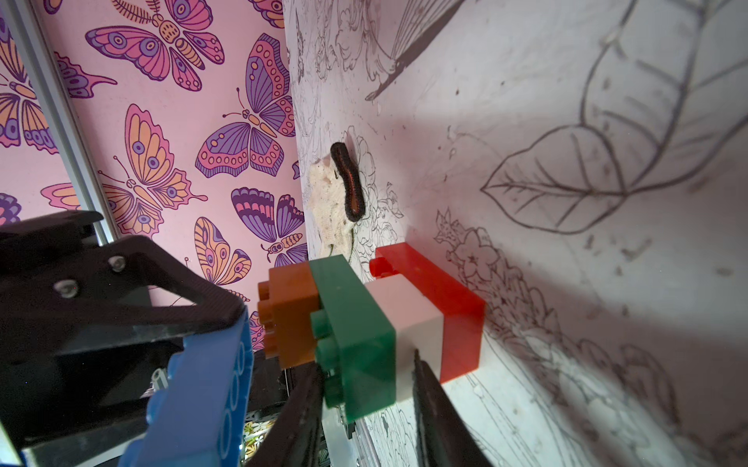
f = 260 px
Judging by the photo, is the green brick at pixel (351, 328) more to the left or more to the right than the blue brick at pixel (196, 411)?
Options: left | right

right

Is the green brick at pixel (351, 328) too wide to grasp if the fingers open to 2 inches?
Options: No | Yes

No

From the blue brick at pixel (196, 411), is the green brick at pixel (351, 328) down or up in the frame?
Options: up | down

up

